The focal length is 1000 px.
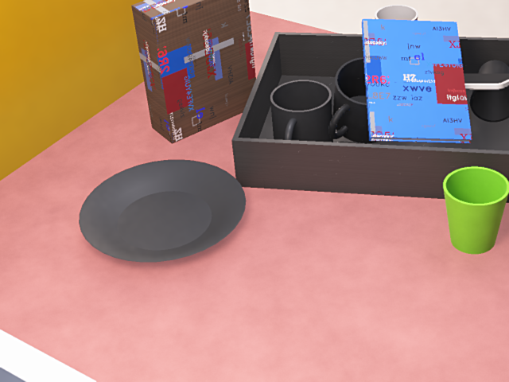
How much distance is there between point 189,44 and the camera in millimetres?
1385

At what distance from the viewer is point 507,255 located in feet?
3.928

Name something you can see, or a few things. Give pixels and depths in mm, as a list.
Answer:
- mug [301,120]: 1348 mm

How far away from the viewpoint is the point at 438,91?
133.6cm

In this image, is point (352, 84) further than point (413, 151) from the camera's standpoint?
Yes

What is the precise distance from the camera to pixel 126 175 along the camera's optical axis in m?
1.358

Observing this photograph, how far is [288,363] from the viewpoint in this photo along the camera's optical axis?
42.70 inches

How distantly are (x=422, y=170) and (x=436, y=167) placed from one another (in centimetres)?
1.8

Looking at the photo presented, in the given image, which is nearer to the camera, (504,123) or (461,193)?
(461,193)

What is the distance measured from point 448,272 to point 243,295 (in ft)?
0.797

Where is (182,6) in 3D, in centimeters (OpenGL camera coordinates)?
(-9.7, 24.8, -135.3)

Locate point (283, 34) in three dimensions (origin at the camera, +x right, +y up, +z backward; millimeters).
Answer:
(44, 239, -1533)

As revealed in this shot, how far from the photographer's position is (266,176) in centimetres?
133.1

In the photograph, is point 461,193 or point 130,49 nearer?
point 461,193

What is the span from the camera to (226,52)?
1430 millimetres

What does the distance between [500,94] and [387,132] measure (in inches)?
9.87

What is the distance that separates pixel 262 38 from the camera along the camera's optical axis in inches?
66.39

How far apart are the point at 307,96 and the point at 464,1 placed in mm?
1953
